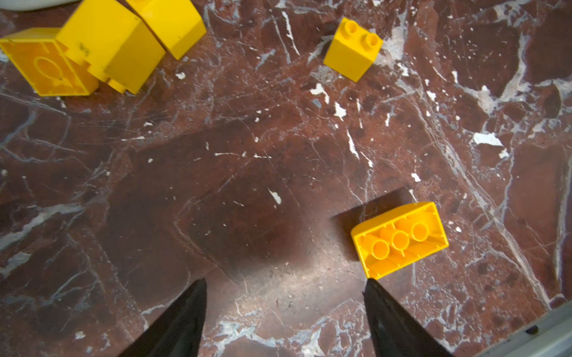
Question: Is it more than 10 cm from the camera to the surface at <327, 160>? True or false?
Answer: true

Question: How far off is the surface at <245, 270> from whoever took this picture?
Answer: about 15.3 cm

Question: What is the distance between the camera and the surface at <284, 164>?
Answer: about 15.8 cm

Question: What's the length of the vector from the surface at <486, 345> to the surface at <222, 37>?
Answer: about 32.1 cm

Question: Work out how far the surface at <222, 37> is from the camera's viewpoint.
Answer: about 15.7 cm

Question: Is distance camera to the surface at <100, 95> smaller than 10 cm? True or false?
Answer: false

